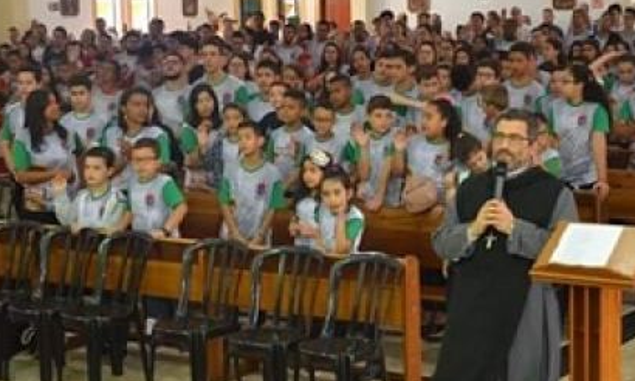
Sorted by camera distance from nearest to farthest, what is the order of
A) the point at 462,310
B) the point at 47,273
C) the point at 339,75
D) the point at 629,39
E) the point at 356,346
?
1. the point at 462,310
2. the point at 356,346
3. the point at 47,273
4. the point at 339,75
5. the point at 629,39

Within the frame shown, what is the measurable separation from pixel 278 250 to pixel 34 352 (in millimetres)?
2084

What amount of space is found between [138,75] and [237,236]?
19.6ft

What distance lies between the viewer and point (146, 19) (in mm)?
25643

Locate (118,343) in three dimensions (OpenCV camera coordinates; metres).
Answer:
(-1.13, 0.86, 7.20)

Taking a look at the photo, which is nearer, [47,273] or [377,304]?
[377,304]

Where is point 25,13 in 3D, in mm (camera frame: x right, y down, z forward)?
(-4939, -3001, 21583)

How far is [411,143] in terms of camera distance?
25.5 ft

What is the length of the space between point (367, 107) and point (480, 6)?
16.8 m

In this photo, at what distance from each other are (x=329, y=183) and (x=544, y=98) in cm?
285

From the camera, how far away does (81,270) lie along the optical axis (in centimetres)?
705

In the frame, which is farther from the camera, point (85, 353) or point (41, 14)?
point (41, 14)

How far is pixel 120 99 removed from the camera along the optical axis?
30.0 ft

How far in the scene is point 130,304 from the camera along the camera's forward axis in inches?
272

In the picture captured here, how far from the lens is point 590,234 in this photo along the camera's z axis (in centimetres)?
435

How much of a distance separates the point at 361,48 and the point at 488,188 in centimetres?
858

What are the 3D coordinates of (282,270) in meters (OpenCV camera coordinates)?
(-0.17, 0.40, 6.35)

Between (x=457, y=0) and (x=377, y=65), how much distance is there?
1508cm

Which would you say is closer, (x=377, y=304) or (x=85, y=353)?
(x=377, y=304)

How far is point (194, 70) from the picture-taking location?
12.1m

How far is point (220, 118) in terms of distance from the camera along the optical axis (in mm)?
8939

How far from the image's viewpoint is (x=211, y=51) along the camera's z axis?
33.4ft

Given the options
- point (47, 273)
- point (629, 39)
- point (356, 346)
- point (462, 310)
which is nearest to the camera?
point (462, 310)
